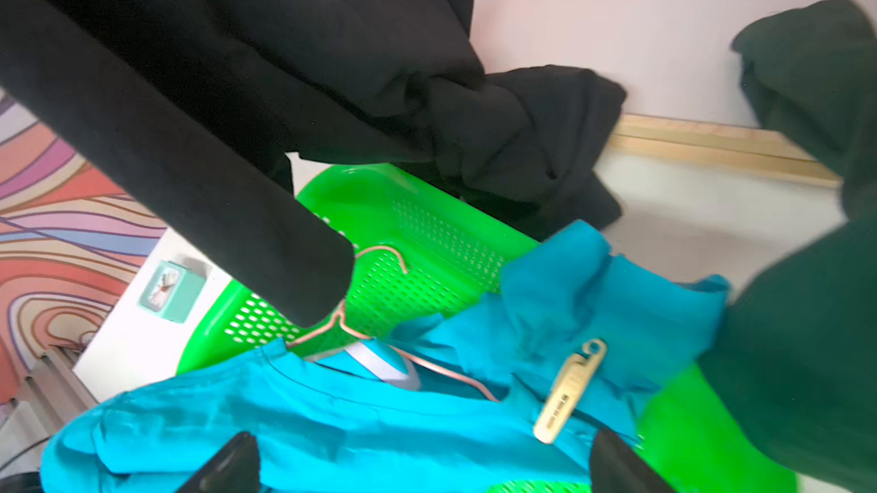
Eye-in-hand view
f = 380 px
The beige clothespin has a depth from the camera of 252 mm.
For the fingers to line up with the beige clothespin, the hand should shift 97 mm to the right.
